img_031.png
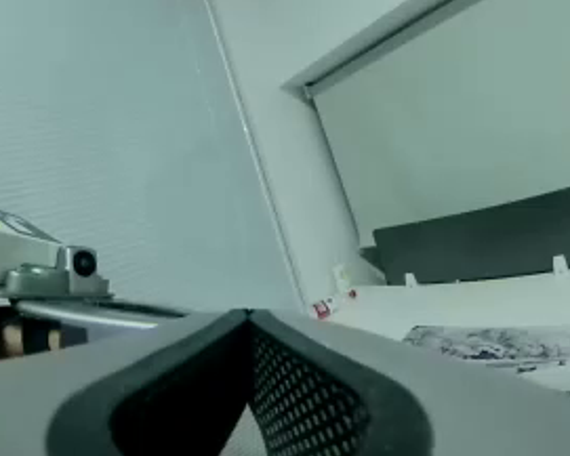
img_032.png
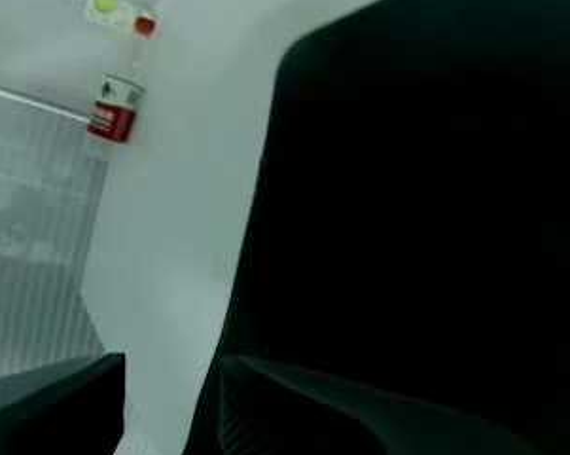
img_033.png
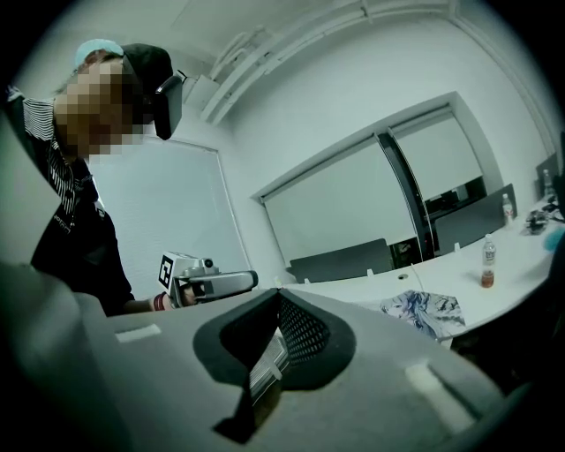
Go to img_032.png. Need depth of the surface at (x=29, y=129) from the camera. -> ~14.0 inches.
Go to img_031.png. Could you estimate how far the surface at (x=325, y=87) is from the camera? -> ~56.5 inches.
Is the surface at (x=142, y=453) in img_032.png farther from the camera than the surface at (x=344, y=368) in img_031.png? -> Yes.
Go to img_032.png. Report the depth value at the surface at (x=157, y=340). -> ~9.4 inches.
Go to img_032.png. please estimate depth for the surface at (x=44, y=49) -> ~13.3 inches.
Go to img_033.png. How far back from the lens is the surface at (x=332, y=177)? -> ~42.1 inches.
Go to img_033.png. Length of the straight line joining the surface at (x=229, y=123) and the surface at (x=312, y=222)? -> ~68.7 inches.
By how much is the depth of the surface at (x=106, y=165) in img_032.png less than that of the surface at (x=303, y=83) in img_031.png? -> 39.5 inches.
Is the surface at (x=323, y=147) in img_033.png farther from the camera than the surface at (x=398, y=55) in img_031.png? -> No.
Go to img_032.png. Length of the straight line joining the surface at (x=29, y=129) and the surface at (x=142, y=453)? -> ~30.8 inches.
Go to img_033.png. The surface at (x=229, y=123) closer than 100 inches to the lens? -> Yes.
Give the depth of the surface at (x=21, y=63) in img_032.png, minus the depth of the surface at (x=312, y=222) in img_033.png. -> -35.7 inches.
